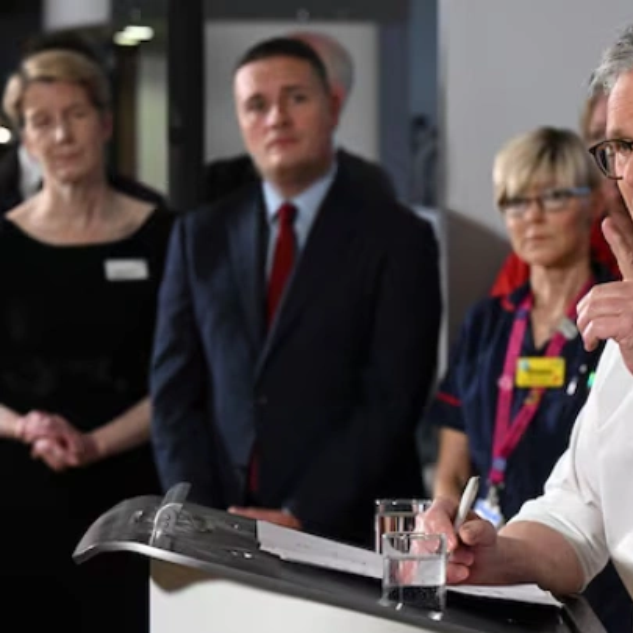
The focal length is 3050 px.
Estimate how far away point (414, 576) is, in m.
3.47
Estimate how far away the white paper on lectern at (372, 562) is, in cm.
382.4
